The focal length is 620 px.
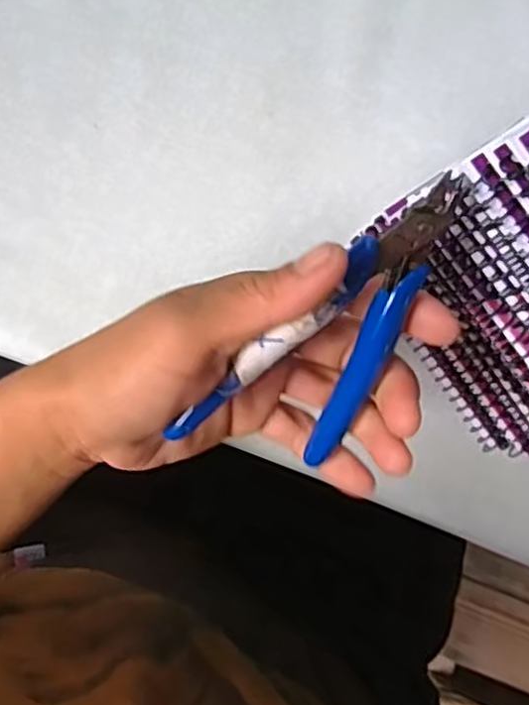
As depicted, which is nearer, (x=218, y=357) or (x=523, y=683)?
(x=218, y=357)

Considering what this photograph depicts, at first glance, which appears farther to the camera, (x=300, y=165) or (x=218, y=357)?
(x=300, y=165)

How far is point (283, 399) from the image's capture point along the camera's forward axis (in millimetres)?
261

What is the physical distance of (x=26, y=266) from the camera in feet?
1.081

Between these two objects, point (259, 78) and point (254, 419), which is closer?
point (254, 419)

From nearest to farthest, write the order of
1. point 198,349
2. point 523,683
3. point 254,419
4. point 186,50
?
1. point 198,349
2. point 254,419
3. point 186,50
4. point 523,683

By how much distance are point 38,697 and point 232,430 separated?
0.124 meters

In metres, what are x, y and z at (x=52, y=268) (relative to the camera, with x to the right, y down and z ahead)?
(-0.119, -0.047, 0.332)

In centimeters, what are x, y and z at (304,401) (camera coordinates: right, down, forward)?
(1.4, 1.6, 25.9)

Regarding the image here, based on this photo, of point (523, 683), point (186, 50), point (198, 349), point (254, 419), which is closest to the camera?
point (198, 349)

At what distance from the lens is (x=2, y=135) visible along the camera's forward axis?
0.319m

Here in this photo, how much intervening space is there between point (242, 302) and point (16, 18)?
0.259m

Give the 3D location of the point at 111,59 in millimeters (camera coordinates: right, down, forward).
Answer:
(-87, -170, 325)

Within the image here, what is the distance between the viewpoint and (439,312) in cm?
22.8

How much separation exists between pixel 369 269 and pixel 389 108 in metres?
0.188

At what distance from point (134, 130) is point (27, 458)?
194 millimetres

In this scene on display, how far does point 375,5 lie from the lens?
34.8 cm

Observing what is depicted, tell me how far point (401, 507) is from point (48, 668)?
7.57 inches

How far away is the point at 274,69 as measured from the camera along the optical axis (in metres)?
0.341

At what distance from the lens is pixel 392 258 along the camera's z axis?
0.208 m

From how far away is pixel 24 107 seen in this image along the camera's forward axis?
320mm

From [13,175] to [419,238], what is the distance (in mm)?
232

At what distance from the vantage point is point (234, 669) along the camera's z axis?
327mm
